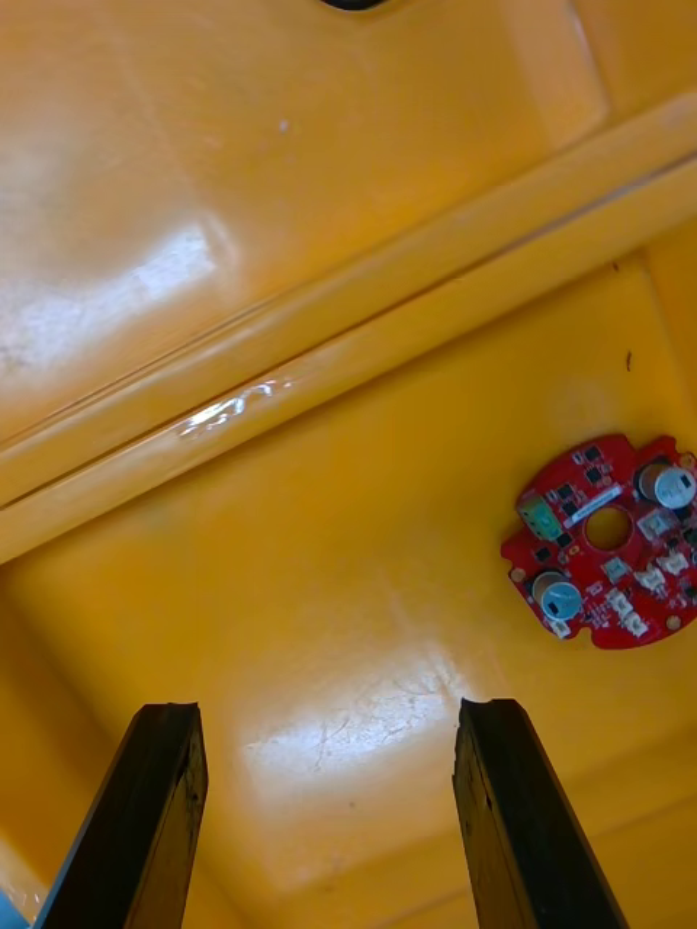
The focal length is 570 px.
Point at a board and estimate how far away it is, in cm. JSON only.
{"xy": [603, 542], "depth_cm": 24.3}
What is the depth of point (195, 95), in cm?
20.6
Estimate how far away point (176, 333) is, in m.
0.23
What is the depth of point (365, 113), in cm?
20.8
